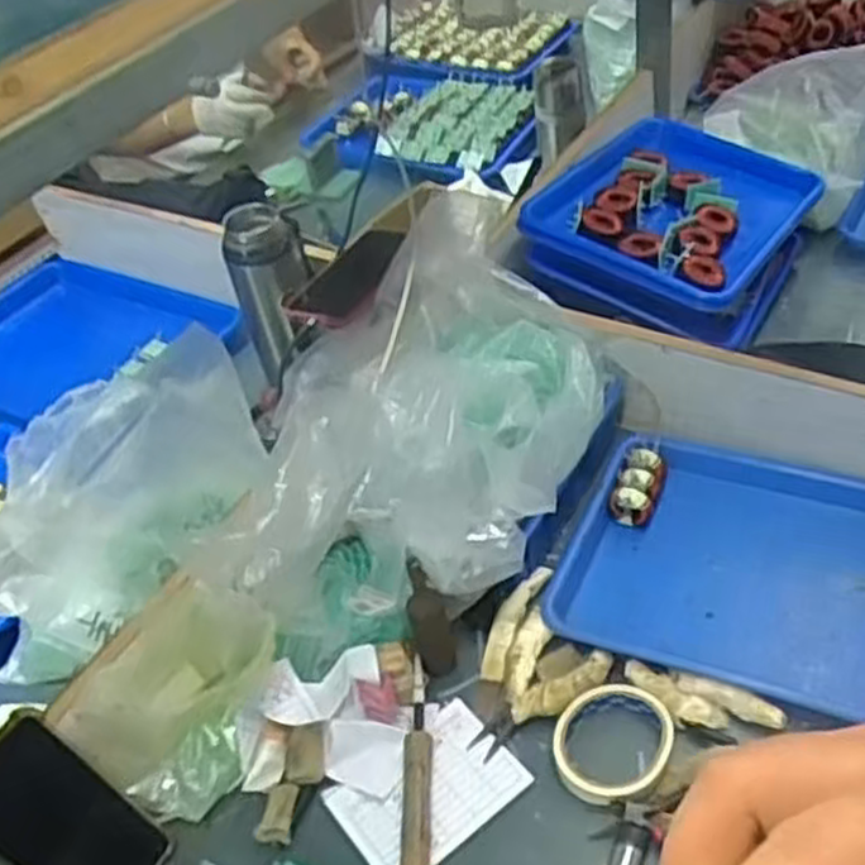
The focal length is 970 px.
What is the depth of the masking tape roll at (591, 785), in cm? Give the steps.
Edges: (551, 745), (674, 745)
Real size: about 9.6 cm
Size in pixels = 674 - 551 = 123 px
Depth = focal length * real size / size in pixels = 970 * 9.6 / 123 = 75.7 cm
